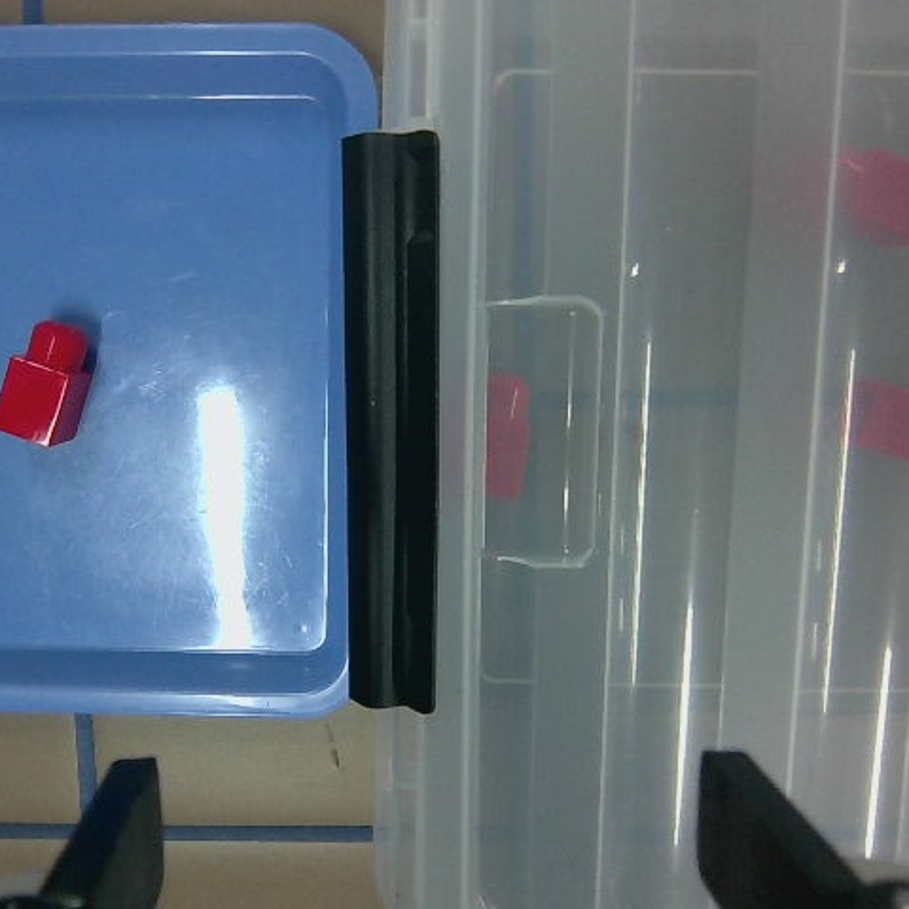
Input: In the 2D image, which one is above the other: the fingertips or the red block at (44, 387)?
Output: the red block at (44, 387)
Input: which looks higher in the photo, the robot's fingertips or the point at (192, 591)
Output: the point at (192, 591)
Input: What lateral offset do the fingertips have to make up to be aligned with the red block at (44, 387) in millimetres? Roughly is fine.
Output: left by 163
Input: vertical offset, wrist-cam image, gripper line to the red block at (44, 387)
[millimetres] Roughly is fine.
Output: up by 61
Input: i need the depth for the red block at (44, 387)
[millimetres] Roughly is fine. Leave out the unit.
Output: 419
